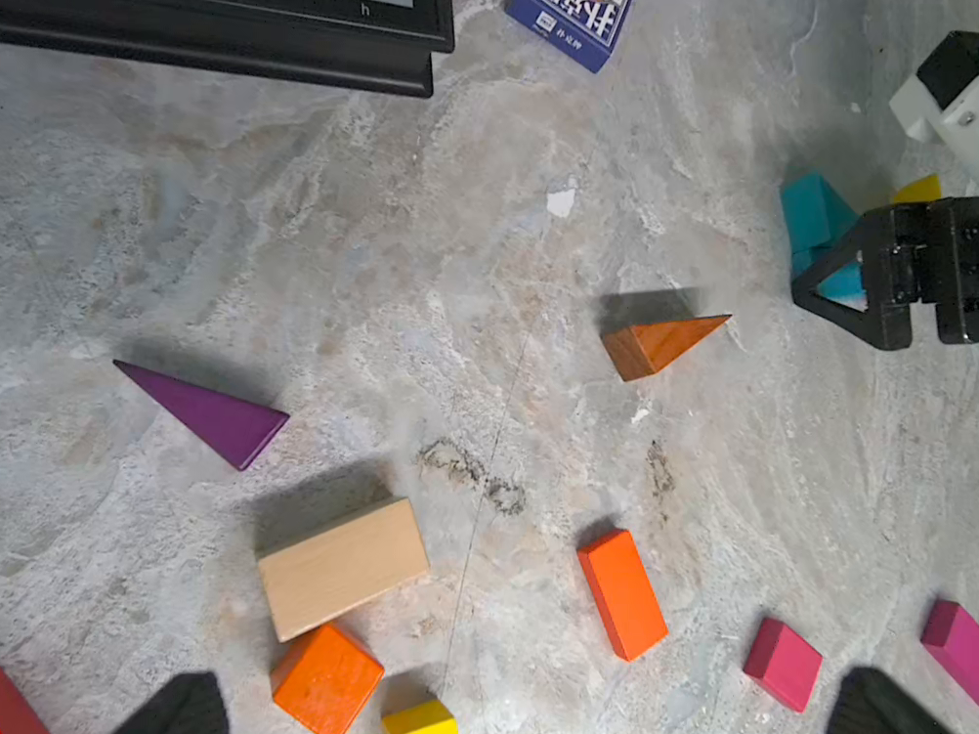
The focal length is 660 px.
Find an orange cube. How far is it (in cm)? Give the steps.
Position in the image: (326, 684)
Opposite edges: (286, 650), (363, 708)
Size in pixels = sqrt((363 - 286)**2 + (708 - 650)**2) = 96 px
Real size ~ 3.4 cm
Distance from the camera = focal length * real size / size in pixels = 660 * 3.4 / 96 = 23.4 cm
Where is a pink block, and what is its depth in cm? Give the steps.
Position in the image: (784, 663)
Opposite edges: (754, 640), (814, 687)
Size in pixels = sqrt((814 - 754)**2 + (687 - 640)**2) = 76 px
Real size ~ 3.7 cm
Distance from the camera = focal length * real size / size in pixels = 660 * 3.7 / 76 = 32.1 cm
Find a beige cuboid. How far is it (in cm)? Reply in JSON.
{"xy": [343, 566], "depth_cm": 24.5}
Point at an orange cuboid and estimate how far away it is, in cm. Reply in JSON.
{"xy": [620, 590], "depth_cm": 30.4}
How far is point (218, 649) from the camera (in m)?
0.25
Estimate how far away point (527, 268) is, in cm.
32.9
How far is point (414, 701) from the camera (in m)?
0.27
